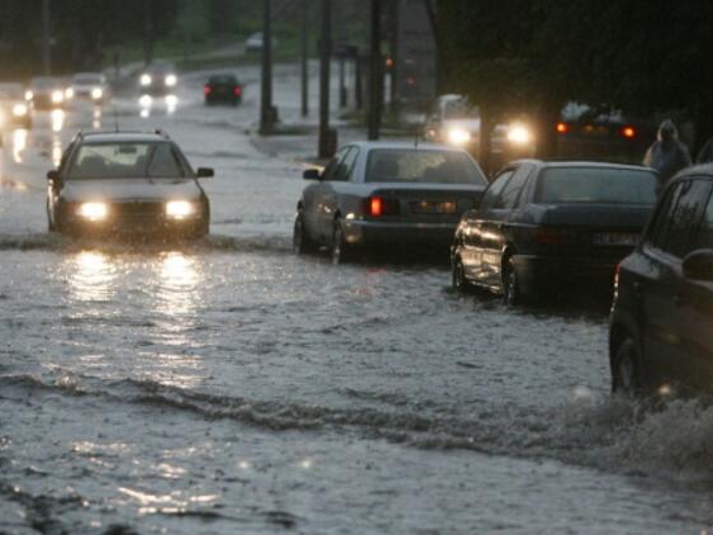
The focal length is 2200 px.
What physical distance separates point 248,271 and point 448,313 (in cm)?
475

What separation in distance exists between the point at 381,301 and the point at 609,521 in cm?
1070

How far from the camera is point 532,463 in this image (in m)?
10.2

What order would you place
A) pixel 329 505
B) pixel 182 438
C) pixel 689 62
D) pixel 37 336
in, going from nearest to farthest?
1. pixel 329 505
2. pixel 182 438
3. pixel 37 336
4. pixel 689 62

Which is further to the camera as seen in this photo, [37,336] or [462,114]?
[462,114]

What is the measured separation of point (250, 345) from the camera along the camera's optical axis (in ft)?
50.8

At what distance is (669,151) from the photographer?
25.2 meters

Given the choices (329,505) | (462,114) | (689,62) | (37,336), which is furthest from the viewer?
(462,114)

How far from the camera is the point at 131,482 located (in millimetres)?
9551

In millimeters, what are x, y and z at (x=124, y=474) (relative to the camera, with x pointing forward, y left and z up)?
(9762, 1027, -918)

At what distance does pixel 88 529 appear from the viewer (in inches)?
332

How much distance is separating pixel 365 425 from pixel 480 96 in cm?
2833

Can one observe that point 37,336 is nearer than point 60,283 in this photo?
Yes

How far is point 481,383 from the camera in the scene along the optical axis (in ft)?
43.9

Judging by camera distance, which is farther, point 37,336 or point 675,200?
point 37,336

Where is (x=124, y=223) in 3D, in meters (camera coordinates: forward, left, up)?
(25.87, 2.72, 0.51)

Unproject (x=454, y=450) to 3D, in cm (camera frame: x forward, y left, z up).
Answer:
(1063, -47, -88)

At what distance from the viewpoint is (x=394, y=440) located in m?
10.9

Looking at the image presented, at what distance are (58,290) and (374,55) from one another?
30406mm

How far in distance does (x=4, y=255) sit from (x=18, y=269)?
6.81ft

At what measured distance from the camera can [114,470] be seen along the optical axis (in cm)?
987

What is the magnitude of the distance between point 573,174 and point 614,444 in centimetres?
842

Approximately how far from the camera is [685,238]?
432 inches
